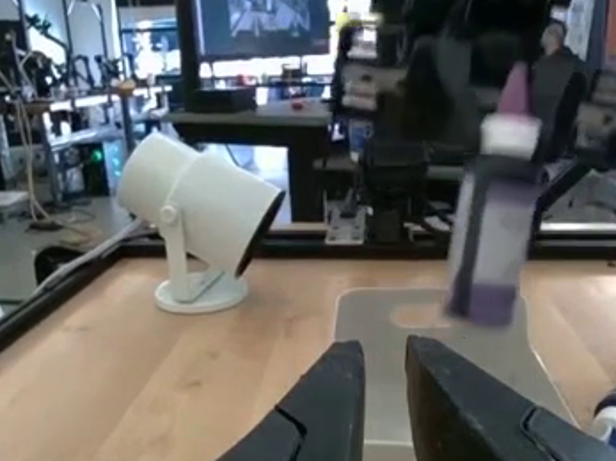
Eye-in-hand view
Which border of the image, right or left, is farther from the white cap at 615,426?
A) left B) right
Answer: A)
Scanning the image from right to left, would you reach the white cap at 615,426 after or before the gripper?
A) before B) after
Answer: A)
